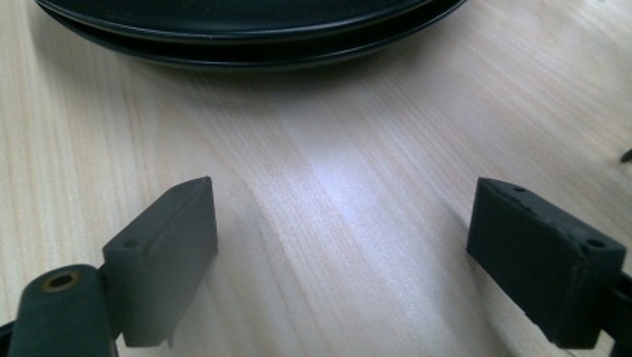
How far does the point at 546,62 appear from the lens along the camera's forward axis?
0.14m

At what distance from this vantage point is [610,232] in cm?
10.3

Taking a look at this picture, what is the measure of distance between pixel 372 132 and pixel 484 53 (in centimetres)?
6.8

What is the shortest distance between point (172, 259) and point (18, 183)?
88mm

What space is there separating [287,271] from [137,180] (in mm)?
62

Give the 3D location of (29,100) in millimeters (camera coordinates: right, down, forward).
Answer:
(-116, -32, 131)

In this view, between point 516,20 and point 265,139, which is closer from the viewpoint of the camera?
point 265,139

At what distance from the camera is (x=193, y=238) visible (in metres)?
0.08

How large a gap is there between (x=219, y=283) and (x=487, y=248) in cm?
7.4

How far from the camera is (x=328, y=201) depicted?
10.9cm

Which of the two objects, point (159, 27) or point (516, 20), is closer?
point (159, 27)

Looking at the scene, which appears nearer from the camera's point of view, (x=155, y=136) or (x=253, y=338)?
(x=253, y=338)

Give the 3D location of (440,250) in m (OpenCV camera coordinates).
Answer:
(0.038, 0.022, 0.101)

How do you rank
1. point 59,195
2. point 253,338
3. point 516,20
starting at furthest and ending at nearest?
1. point 516,20
2. point 59,195
3. point 253,338

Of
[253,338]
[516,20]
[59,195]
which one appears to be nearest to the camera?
[253,338]

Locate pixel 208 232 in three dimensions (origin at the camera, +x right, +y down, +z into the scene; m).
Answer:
(-0.028, 0.014, 0.085)

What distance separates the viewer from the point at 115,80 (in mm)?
136

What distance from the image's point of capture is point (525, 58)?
0.464 feet

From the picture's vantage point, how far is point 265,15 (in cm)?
9.8

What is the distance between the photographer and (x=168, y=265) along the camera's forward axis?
0.216 ft

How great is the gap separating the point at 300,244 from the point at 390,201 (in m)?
0.03

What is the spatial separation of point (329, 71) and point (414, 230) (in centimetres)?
7.5

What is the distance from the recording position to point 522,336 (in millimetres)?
89
